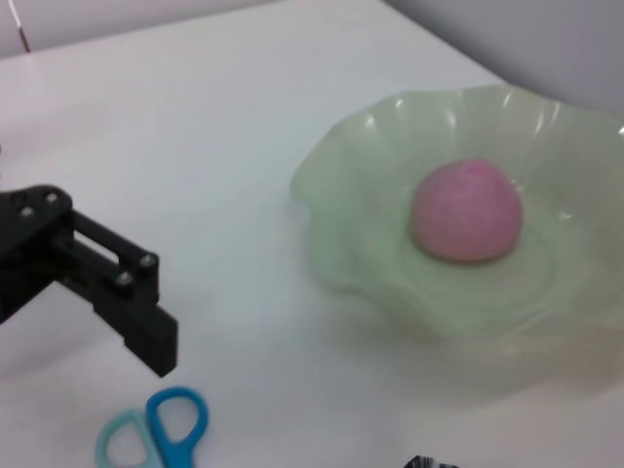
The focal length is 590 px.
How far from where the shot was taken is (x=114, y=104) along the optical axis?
527mm

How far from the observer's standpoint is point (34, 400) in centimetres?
30.1

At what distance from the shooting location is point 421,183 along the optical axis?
36.5 cm

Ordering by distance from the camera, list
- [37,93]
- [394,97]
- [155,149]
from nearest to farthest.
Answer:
1. [394,97]
2. [155,149]
3. [37,93]

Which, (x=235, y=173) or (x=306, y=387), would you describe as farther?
(x=235, y=173)

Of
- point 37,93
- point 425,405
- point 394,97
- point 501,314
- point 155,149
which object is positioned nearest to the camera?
point 425,405

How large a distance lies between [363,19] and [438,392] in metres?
0.472

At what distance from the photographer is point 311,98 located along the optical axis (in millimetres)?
522

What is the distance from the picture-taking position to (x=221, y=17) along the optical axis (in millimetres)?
665

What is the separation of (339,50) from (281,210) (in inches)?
10.01

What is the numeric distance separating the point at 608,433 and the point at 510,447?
0.047 metres

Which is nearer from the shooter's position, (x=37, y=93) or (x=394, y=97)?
(x=394, y=97)

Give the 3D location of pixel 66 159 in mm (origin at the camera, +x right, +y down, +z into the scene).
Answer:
(-197, -59, 465)

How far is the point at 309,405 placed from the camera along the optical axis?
0.959ft

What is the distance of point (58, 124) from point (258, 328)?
0.294m

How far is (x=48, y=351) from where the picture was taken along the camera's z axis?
324mm

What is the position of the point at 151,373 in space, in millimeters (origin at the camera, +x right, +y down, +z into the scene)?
(-87, 72, 310)

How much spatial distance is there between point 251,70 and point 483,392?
0.390m

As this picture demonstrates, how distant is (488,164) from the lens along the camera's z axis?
1.149ft

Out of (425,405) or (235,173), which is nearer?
(425,405)

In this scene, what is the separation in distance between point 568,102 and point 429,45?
0.162 meters

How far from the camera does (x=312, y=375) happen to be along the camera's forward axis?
305 mm

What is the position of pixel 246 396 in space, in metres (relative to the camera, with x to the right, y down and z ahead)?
(-0.036, 0.081, 0.298)
